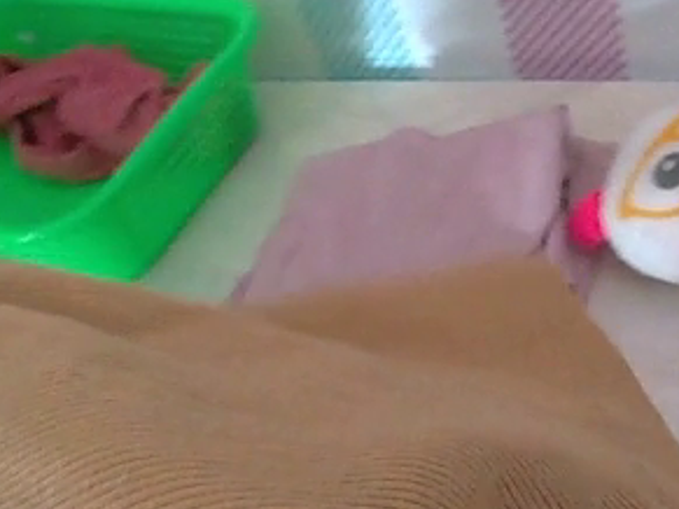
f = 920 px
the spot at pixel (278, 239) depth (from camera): 621 millimeters
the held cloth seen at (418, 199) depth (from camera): 600 millimeters
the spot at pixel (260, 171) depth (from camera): 729 millimeters
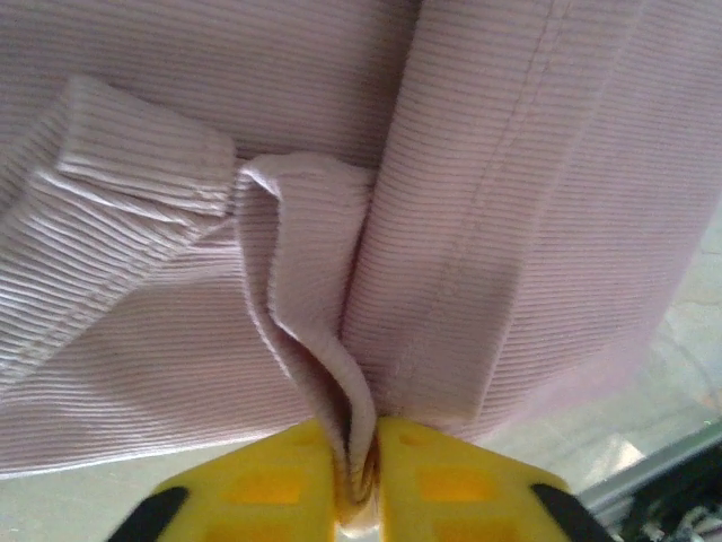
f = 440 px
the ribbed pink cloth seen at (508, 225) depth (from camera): 89 millimeters
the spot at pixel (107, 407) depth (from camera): 97 millimeters
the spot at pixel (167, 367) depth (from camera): 101 millimeters
